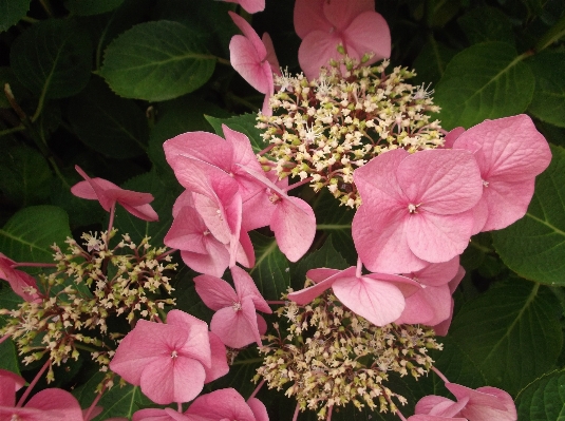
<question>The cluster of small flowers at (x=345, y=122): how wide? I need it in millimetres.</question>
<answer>Approximately 60 mm</answer>
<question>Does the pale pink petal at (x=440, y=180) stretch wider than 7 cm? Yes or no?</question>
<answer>No</answer>
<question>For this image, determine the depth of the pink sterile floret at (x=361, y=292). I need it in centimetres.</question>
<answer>Approximately 28.4 cm</answer>
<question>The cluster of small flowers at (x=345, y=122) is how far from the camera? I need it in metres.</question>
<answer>Approximately 0.313 m</answer>
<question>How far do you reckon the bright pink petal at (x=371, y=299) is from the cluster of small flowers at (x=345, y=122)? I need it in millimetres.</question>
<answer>Approximately 67 mm</answer>
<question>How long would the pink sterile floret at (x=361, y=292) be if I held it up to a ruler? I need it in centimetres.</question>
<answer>Approximately 4.0 cm</answer>
